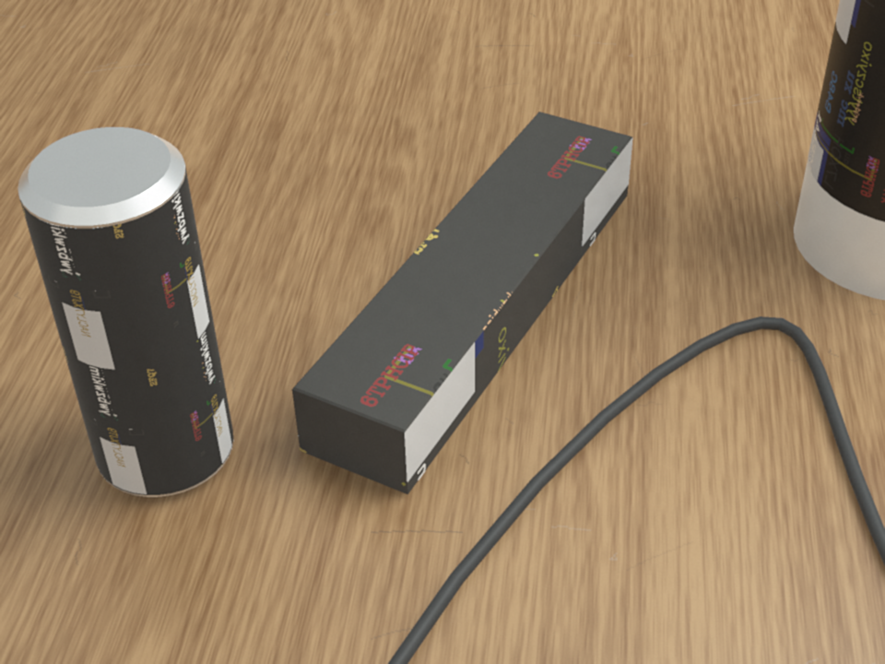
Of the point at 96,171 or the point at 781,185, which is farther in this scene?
the point at 781,185

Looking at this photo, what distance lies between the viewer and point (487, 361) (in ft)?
1.698

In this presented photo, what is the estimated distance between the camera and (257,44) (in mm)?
740

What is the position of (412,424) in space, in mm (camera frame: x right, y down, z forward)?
(-11, 33, 467)

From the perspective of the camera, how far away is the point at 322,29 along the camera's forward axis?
0.752 meters

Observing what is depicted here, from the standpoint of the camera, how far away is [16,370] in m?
0.541

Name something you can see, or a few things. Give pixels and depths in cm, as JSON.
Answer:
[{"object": "box", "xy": [461, 303], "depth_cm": 51.4}]

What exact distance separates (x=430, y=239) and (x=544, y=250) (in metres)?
0.048

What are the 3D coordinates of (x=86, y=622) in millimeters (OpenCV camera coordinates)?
(-122, 100, 446)

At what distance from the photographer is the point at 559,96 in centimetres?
69.3

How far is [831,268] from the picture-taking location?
57.2 cm

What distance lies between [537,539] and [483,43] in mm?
359

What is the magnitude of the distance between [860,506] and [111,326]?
0.899ft

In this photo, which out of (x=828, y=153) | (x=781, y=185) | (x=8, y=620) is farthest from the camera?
(x=781, y=185)

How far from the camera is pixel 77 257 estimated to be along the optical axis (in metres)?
0.407

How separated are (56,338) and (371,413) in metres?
0.166

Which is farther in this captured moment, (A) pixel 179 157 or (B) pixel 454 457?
(B) pixel 454 457

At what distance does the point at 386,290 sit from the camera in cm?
52.1
